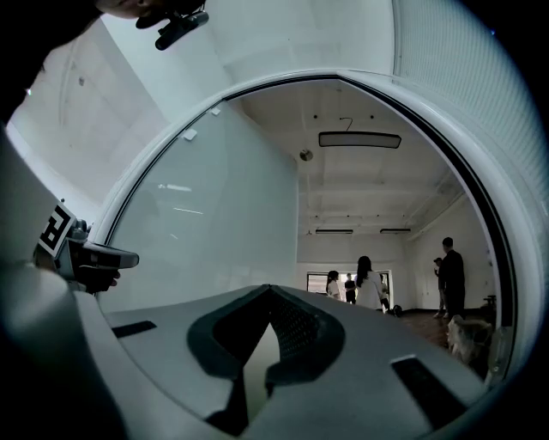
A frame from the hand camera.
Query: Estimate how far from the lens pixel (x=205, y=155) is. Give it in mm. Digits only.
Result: 595
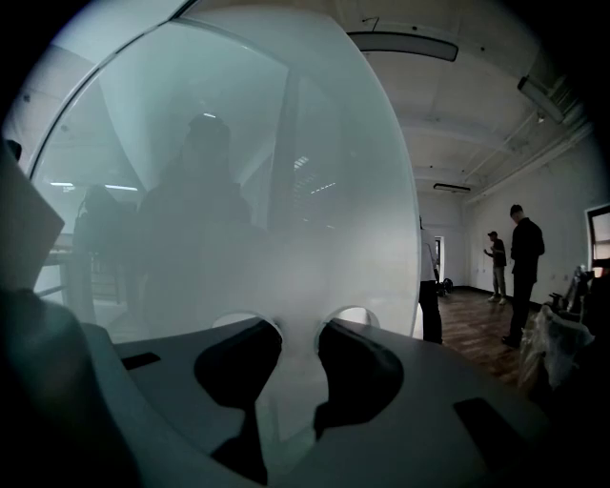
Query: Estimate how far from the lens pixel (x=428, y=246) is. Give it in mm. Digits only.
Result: 1276
